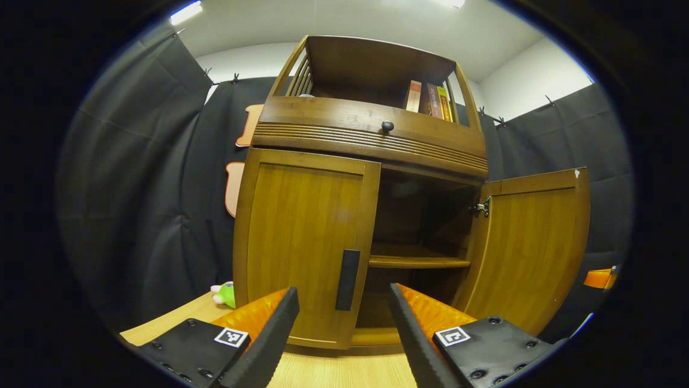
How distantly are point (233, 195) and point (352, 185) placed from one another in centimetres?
78.6

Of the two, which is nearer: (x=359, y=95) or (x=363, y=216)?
(x=363, y=216)

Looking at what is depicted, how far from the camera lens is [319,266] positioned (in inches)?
14.39

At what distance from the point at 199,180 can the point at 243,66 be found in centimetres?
106.5

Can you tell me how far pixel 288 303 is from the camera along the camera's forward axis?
116 millimetres

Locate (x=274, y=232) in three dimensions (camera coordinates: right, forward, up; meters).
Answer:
(-0.141, 0.364, -0.088)

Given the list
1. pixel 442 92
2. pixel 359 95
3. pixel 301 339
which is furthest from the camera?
pixel 359 95

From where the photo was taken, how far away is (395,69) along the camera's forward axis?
2.230 ft

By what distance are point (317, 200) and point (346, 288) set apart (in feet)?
0.68

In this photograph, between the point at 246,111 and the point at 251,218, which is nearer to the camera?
the point at 251,218

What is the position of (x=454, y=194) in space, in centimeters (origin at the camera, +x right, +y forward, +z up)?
(35.3, 55.0, 0.1)

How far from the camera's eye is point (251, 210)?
0.36 meters

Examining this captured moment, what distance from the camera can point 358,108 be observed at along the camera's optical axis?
0.42 metres

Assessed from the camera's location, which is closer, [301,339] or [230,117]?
[301,339]

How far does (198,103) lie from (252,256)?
1.21 metres

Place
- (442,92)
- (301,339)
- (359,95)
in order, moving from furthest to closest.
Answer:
1. (359,95)
2. (442,92)
3. (301,339)

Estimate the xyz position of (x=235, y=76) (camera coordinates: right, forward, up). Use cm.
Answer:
(-78.8, 100.0, 99.0)

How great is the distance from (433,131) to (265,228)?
1.493ft

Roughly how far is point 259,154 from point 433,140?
393 millimetres

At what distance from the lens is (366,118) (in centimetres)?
41.1

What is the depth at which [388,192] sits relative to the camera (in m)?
0.75

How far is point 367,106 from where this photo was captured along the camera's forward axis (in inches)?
16.50

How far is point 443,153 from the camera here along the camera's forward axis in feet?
1.32
